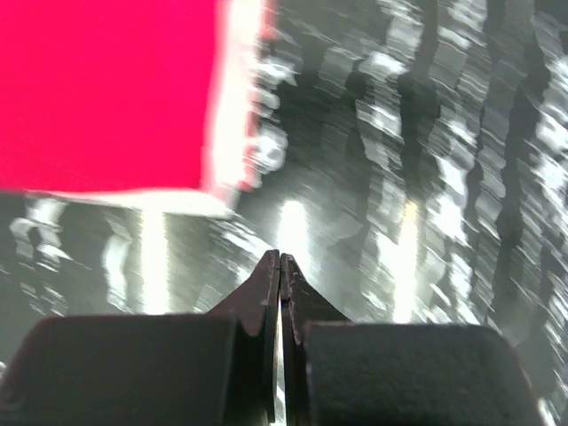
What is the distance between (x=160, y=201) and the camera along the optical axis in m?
0.231

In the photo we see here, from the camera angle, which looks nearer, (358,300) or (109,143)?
(109,143)

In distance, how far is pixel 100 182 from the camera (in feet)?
0.714

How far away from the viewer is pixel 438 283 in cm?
28.9

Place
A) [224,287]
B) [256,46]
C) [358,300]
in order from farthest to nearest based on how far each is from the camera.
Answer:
[358,300]
[224,287]
[256,46]

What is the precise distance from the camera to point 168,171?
22.5cm

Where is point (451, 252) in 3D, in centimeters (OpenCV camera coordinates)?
(13.8, 3.0, 28.7)

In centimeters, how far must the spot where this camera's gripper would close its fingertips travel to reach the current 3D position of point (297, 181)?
11.0

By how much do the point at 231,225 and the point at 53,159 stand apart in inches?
4.61

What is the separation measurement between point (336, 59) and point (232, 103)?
80mm

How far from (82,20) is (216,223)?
0.476 feet

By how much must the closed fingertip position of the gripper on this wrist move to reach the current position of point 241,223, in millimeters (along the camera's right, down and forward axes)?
(-29, -14, 96)

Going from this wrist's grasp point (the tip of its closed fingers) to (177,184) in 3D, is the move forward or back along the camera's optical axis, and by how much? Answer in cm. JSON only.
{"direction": "forward", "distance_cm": 8.0}

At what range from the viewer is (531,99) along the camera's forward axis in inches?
11.00

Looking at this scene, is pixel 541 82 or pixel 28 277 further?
pixel 541 82

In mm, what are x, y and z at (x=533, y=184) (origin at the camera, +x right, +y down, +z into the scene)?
(213, -28, 294)

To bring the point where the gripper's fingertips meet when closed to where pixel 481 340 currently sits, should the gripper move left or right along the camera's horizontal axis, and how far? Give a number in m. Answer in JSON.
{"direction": "right", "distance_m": 0.021}

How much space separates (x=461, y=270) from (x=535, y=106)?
14.8cm

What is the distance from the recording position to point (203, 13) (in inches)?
8.43

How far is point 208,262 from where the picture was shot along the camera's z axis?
0.245 meters

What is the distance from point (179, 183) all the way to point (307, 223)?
0.094 meters

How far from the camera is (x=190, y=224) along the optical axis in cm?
23.8

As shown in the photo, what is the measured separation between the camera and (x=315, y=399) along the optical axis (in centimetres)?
3.1

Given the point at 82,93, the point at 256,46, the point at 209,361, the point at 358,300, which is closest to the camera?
the point at 209,361

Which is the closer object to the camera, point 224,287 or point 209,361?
point 209,361

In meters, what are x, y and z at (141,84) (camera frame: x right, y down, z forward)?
(-0.089, -0.082, 0.213)

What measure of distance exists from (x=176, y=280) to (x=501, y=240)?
0.887ft
